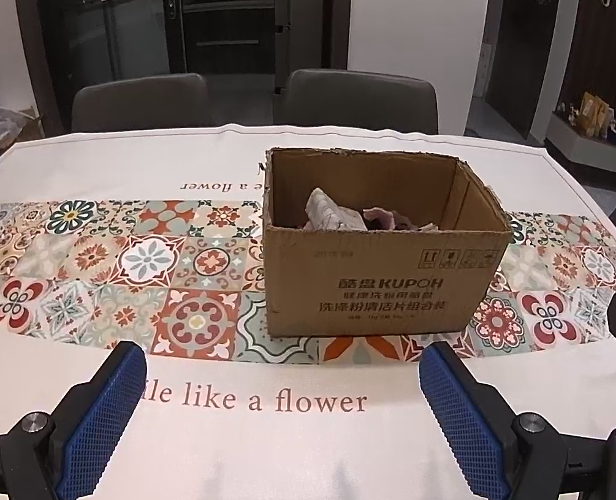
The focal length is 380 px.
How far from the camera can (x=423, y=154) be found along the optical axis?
42.7cm

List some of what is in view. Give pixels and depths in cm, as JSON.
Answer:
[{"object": "open cardboard box", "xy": [385, 282], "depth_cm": 35.2}]

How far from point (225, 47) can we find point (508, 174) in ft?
10.514

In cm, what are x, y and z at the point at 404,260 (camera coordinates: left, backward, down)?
(-8.6, -33.1, 0.9)

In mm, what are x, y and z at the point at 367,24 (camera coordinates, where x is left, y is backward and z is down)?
(-260, -1347, -926)

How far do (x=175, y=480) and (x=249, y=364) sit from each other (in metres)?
0.147

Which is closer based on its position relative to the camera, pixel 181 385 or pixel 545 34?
pixel 181 385

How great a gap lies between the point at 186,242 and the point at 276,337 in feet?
0.679

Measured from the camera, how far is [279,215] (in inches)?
18.52

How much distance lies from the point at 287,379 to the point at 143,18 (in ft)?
5.731

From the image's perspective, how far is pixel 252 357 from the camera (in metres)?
0.390

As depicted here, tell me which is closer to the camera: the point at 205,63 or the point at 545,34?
the point at 545,34

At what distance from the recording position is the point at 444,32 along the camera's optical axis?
1.347 m

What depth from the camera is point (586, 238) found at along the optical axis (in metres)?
0.576

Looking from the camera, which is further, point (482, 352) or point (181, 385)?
point (482, 352)

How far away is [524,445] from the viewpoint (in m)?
0.067

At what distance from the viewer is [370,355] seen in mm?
398

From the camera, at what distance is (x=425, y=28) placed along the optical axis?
134.2 centimetres
